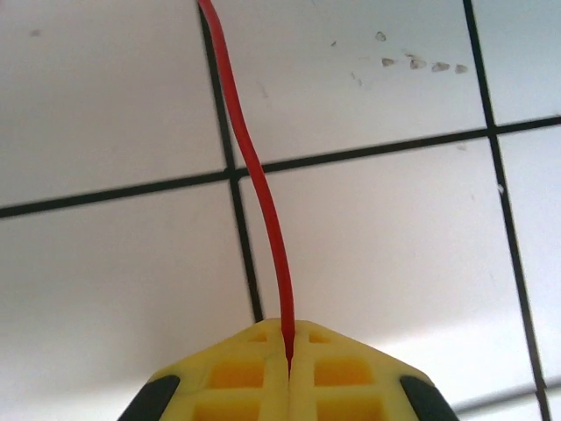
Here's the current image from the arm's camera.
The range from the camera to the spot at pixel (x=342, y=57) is 5 in.
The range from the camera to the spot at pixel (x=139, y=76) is 5 in.
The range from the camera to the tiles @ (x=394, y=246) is 5 in.
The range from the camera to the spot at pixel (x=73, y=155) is 4 in.
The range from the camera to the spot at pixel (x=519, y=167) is 5 in.
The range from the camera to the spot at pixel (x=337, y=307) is 5 in.
